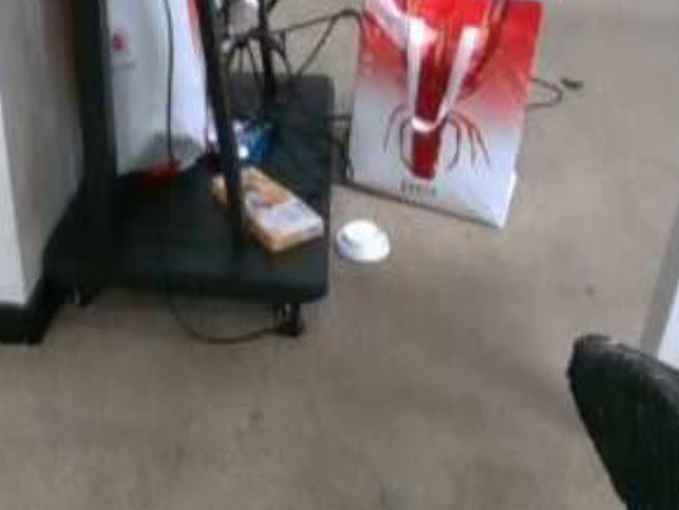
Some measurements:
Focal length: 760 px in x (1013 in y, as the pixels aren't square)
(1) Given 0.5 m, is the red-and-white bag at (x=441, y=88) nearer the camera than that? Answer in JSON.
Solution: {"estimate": false}
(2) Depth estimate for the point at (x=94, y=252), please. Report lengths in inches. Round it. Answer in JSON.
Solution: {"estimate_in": 42}
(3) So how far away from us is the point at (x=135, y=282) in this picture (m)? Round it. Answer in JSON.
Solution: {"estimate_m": 1.06}
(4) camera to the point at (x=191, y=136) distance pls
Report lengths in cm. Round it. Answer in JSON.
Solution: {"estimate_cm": 118}
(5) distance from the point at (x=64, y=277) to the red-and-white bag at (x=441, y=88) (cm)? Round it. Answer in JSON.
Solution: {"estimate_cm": 67}
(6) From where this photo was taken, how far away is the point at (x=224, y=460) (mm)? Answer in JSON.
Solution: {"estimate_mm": 908}
